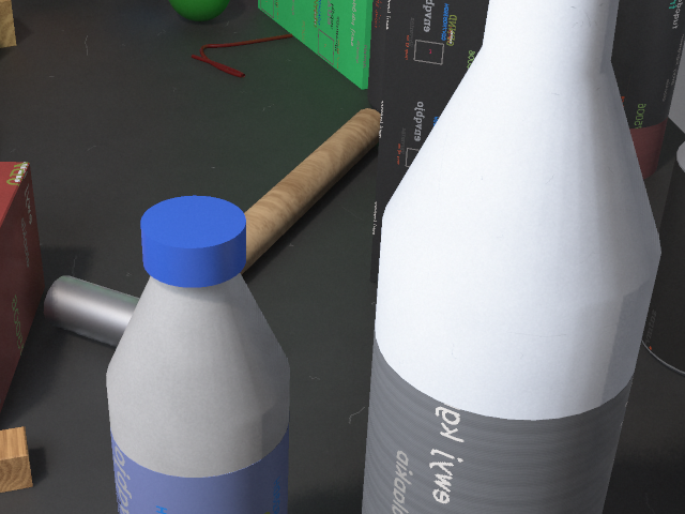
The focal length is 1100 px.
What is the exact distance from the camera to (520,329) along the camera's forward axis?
27.4 cm

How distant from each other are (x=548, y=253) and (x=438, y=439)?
0.065m

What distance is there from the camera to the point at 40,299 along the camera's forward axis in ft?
1.925

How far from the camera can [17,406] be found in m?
0.514

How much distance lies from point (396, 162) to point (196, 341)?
27.8 cm

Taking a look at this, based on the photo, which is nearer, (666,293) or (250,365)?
(250,365)

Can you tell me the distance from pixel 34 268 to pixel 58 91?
0.934ft

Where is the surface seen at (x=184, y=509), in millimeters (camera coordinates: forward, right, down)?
(334, -48, 77)

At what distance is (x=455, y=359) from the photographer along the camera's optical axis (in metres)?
0.285

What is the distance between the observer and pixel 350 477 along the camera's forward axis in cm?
48.3

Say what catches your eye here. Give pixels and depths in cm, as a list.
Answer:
- bottle (198, 375): 31.6 cm
- cube (5, 460): 45.7 cm

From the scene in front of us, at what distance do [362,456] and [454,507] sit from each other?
18.7cm

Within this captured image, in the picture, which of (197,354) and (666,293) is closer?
(197,354)

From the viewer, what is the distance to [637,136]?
714 millimetres

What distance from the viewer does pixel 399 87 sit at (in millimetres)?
551

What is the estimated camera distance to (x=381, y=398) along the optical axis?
0.317 m

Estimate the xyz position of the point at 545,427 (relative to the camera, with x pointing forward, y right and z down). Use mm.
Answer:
(292, 54, 45)

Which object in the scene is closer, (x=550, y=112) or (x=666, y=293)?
(x=550, y=112)
